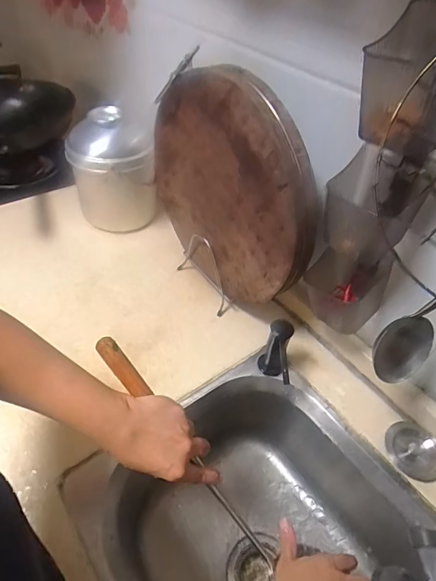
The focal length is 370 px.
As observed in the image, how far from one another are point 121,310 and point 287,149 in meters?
0.428

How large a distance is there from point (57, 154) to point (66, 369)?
78.6 centimetres

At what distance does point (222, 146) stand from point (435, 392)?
0.492 metres

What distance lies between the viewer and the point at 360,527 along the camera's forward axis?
63.1 cm

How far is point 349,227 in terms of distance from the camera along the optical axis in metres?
0.449

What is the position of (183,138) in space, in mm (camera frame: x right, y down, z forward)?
(-59, -257, 618)

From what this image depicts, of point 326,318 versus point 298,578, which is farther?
point 326,318

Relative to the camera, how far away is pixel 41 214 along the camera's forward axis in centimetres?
94.9

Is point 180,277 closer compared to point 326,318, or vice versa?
point 326,318

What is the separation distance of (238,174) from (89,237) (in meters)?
0.471

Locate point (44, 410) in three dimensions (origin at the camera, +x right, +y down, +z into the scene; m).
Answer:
(-0.173, 0.119, 0.365)

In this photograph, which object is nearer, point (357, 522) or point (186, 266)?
point (357, 522)

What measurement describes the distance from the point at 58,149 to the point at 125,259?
0.394 m

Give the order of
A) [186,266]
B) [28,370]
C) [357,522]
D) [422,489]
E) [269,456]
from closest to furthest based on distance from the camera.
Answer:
[28,370]
[422,489]
[357,522]
[269,456]
[186,266]

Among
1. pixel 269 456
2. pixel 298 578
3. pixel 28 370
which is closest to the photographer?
pixel 28 370

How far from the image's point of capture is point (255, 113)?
1.499 ft

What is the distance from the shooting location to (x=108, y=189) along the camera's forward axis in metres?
0.811

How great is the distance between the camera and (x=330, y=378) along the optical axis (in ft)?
2.115

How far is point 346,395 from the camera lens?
2.028ft

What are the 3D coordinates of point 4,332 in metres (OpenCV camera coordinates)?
(-0.212, 0.041, 0.364)

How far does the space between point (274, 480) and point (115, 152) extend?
73.6 centimetres

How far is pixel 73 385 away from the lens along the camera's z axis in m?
0.372

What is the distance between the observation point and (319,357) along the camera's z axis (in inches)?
26.44
